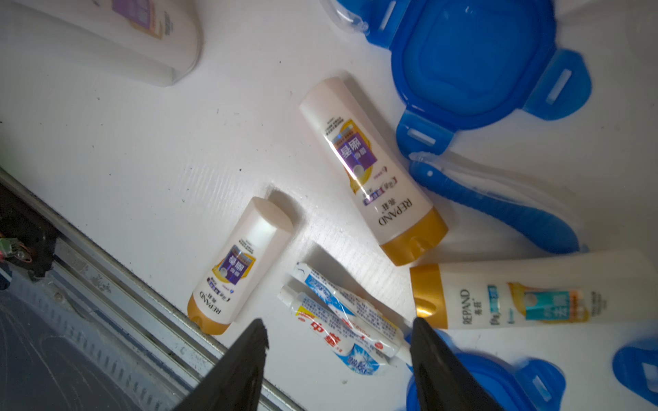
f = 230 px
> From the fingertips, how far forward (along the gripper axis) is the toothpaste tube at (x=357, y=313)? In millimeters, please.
55 millimeters
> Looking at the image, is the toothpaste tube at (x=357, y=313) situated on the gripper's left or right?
Right
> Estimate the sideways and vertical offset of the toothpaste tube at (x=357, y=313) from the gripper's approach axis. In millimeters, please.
16 millimeters to the right, 57 millimeters down
